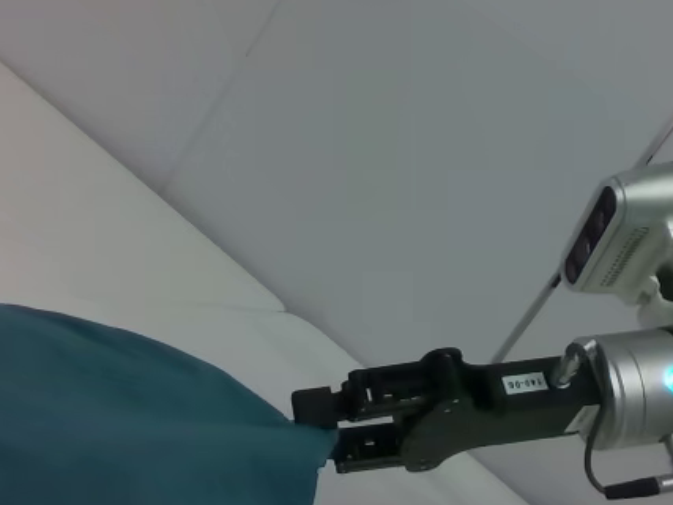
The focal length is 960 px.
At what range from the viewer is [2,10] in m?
1.105

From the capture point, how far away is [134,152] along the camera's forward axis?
40.66 inches

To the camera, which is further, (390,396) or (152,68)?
(152,68)

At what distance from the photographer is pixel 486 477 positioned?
81.2 centimetres

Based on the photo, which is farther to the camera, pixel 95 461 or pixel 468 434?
pixel 468 434

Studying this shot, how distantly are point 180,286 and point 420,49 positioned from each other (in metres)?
0.329

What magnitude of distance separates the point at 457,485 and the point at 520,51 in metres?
0.387

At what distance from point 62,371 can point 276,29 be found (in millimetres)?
586

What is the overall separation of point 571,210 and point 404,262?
16.0cm

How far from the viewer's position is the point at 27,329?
481mm

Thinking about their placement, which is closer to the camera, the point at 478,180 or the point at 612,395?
the point at 612,395

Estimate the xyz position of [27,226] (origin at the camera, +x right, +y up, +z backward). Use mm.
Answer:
(-216, 18, -677)

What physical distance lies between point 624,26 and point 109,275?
48.2 cm

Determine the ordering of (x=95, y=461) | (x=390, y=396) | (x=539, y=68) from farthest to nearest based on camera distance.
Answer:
(x=539, y=68) > (x=390, y=396) > (x=95, y=461)

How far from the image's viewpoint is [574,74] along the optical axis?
33.25 inches

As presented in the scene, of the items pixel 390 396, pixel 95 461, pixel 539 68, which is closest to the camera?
pixel 95 461

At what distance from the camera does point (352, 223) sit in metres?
0.922

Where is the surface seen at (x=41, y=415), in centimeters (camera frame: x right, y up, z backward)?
(-12.4, -6.9, -40.6)

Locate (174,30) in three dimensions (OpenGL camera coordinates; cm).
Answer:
(-17.2, 23.5, -102.1)

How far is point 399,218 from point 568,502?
0.958ft

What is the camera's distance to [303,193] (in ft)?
3.104

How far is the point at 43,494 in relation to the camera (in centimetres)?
35.6

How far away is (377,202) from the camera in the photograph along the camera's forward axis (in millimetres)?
913
